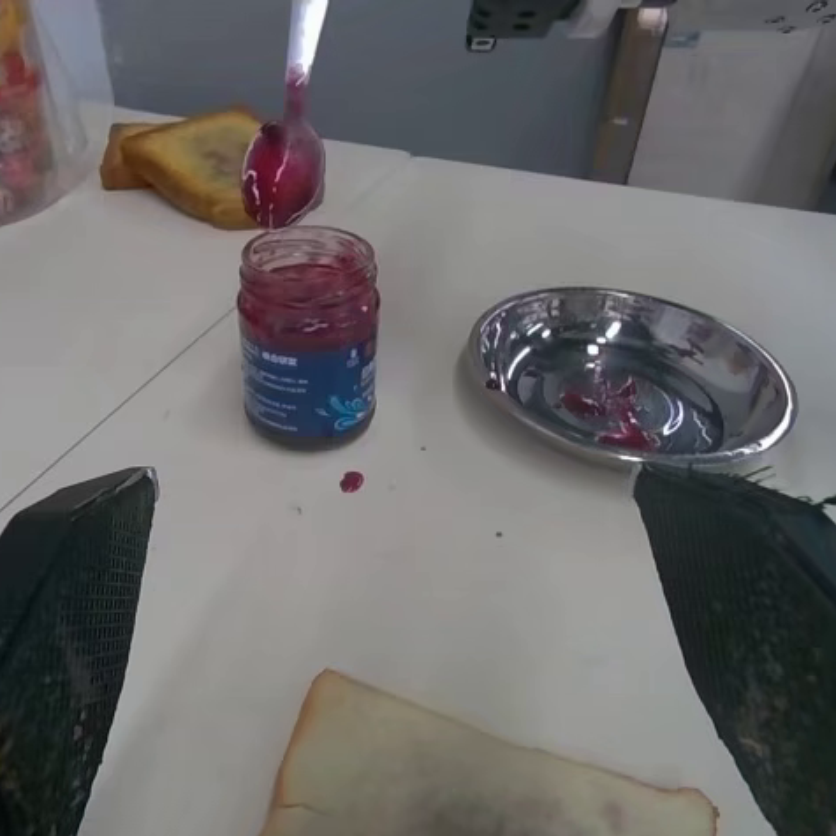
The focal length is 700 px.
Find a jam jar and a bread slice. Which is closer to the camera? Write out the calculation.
Jam jar: pixel (307, 298), depth ≈ 25.9 cm
Bread slice: pixel (381, 770), depth ≈ 18.3 cm
Depths: 18.3 < 25.9
Closer: bread slice
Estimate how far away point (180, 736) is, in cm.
19.8
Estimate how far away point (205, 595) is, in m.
0.239
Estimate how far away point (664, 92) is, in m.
0.876
